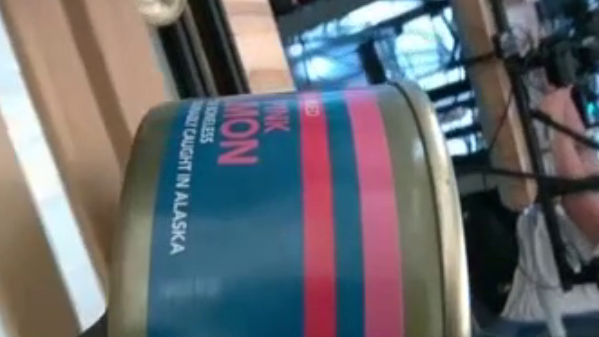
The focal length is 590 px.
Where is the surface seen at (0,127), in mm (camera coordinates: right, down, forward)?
(-61, -9, 112)

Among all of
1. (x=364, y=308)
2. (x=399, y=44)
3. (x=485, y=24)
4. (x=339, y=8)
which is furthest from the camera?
(x=399, y=44)

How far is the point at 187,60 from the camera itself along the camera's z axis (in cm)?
44.0

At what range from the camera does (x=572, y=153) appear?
1851 mm

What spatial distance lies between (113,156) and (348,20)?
2.53m

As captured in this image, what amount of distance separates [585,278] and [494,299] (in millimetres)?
235

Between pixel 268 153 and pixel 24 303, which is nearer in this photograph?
pixel 268 153

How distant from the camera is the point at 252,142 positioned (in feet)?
0.27

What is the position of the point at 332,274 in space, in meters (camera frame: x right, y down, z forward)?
(0.004, 0.013, 0.074)

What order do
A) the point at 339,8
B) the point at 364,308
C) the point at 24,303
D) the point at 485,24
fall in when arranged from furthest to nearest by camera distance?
the point at 339,8 → the point at 485,24 → the point at 24,303 → the point at 364,308

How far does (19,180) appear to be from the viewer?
0.371ft

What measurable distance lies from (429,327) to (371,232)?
0.01 m

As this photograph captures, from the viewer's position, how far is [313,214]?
0.08 m

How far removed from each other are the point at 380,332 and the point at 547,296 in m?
1.76

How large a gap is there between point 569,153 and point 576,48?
357 millimetres

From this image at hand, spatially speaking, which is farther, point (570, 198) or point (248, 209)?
point (570, 198)

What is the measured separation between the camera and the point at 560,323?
1669 mm

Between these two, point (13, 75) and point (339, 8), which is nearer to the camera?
point (13, 75)

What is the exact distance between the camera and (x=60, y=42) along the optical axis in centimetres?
13.2

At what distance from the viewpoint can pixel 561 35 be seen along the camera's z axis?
1.69 metres

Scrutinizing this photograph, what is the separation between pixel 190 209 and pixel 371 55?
2.71m

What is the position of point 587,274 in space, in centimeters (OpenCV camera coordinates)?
(77.0, 29.5, 172.4)

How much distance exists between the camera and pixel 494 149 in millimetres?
1647
